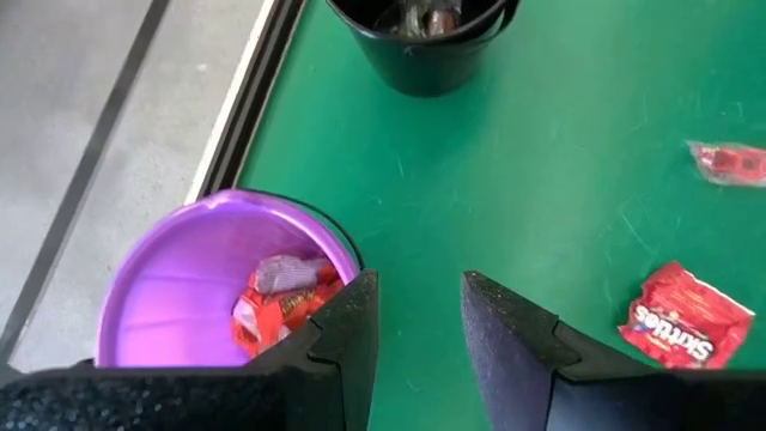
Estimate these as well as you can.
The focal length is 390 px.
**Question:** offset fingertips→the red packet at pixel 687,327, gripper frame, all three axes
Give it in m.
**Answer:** 0.218 to the right; 0.121 down; 0.150 forward

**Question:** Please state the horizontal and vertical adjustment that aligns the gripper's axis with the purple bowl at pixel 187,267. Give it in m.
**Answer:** 0.149 to the left; 0.068 down

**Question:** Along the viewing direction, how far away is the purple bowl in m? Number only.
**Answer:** 0.268

